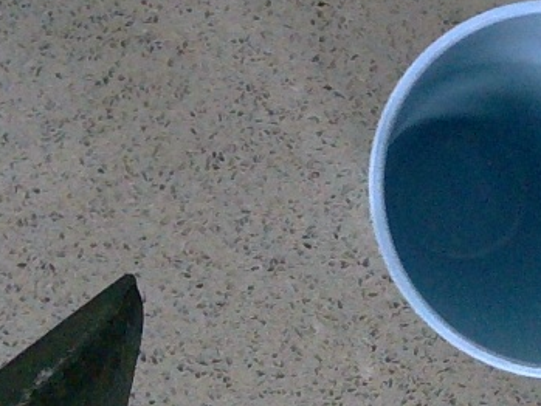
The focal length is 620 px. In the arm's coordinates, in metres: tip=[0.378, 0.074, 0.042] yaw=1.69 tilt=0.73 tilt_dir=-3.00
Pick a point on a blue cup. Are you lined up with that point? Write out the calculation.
Blue cup: pixel (515, 230)
Going straight down, the gripper lands at: (361, 297)
Gap right in the picture ≈ 0.055 m
Gap up in the picture ≈ 0.025 m
Picture right, in the arm's axes = (cos(yaw), sin(yaw)) = (cos(1.69), sin(1.69)) = (-0.119, 0.993)
Picture up, in the arm's axes = (-sin(yaw), cos(yaw)) = (-0.993, -0.119)
Move = gap right × picture right + gap up × picture up = 0.055 × (-0.119, 0.993) + 0.025 × (-0.993, -0.119) = (-0.031, 0.052) m
Goal = tip + move = (0.378, 0.074) + (-0.031, 0.052) = (0.347, 0.126) m
Length of the move = √((-0.031)² + 0.052²) = 0.061 m
Lined up (within 0.02 m)? 0.061 ≥ 0.02, so no
